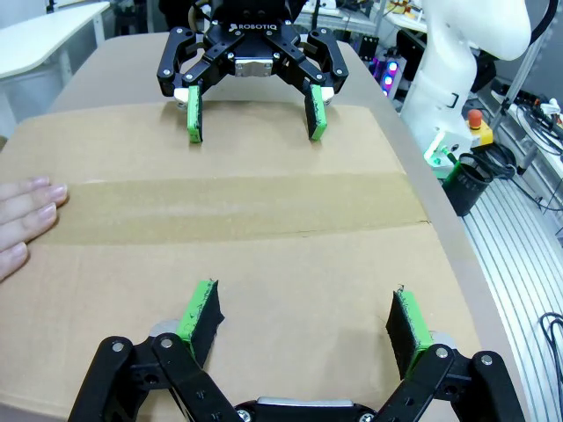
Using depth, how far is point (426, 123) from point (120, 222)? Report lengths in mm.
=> 597
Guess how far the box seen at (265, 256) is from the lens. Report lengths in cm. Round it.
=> 18
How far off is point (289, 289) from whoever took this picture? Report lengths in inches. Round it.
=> 7
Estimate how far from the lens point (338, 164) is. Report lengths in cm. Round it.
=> 23
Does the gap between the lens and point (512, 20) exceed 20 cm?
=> yes
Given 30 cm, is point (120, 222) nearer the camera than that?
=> yes
